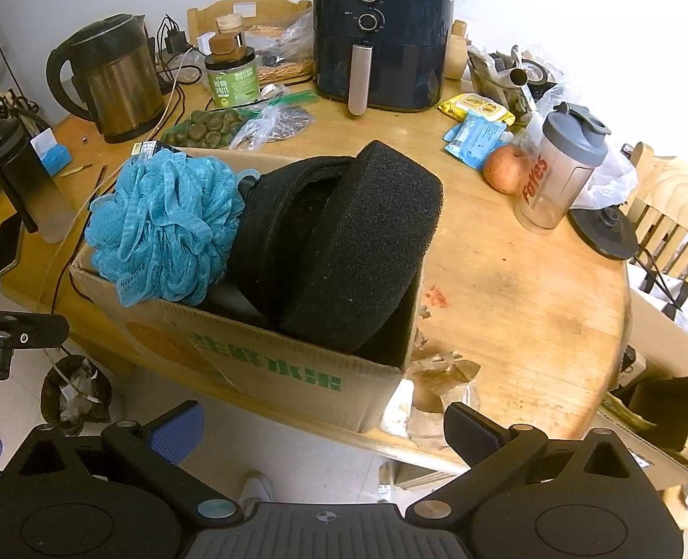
<question>Which sits closer to the camera, the cardboard box at 281,367 or the apple at 502,168, in this frame?</question>
<answer>cardboard box</answer>
<question>closer to camera: the air fryer at 379,38 or the shaker bottle at 558,171?</question>
<answer>shaker bottle</answer>
<question>More than 60 cm between the camera and point 289,443? Yes or no?</question>
<answer>yes</answer>
<question>Tell me the distance between the cardboard box at 281,367 and the apple at 502,168. Give it in centimeters. Roughly is fine. Just the number.</question>
<answer>46</answer>
<question>Is point 125,74 more distant from the camera than 30 cm? Yes or no?</question>
<answer>yes</answer>
<question>Tell me the depth offset from point 445,103 to point 281,474. Give it in centimeters. Roughly is fine. Just the number.</question>
<answer>29</answer>
<question>At what distance from the camera does point 481,105 appear, in centimeters? Roughly is fine. Just the number.</question>
<answer>63</answer>
<question>In this image, which is closer: point 602,451 or point 635,330?</question>
<answer>point 602,451</answer>
